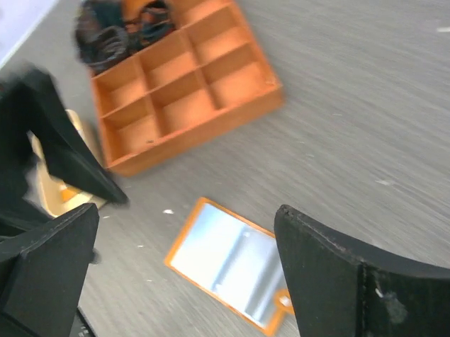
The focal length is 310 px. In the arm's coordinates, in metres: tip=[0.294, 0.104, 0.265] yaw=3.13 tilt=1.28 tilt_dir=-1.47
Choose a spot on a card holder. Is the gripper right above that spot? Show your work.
Card holder: pixel (50, 190)
Where the gripper would land: (256, 261)
Offset right in the image: about -0.321 m
Offset up in the image: about 0.124 m
Image right, in the arm's axes = (cos(yaw), sin(yaw)) = (cos(3.13), sin(3.13)) = (-1.000, 0.012)
Image up, in the arm's axes = (-sin(yaw), cos(yaw)) = (-0.012, -1.000)
Move = offset right * image right + offset up * image up = -0.321 * (-1.000, 0.012) + 0.124 * (-0.012, -1.000) = (0.320, -0.128) m
Target = tip + move = (0.294, 0.104) + (0.320, -0.128) = (0.614, -0.024) m
Distance to move = sqrt(0.320^2 + (-0.128)^2) = 0.345 m
Lined up (within 0.02 m)? 0.345 >= 0.02, so no
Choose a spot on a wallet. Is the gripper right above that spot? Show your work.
Wallet: pixel (233, 262)
Where the gripper would land: (256, 261)
Offset right in the image: about -0.028 m
Offset up in the image: about 0.001 m
Image right, in the arm's axes = (cos(yaw), sin(yaw)) = (cos(3.13), sin(3.13)) = (-1.000, 0.012)
Image up, in the arm's axes = (-sin(yaw), cos(yaw)) = (-0.012, -1.000)
Move = offset right * image right + offset up * image up = -0.028 * (-1.000, 0.012) + 0.001 * (-0.012, -1.000) = (0.028, -0.001) m
Target = tip + move = (0.294, 0.104) + (0.028, -0.001) = (0.322, 0.103) m
Distance to move = sqrt(0.028^2 + (-0.001)^2) = 0.028 m
Lined up (within 0.02 m)? 0.028 >= 0.02, so no
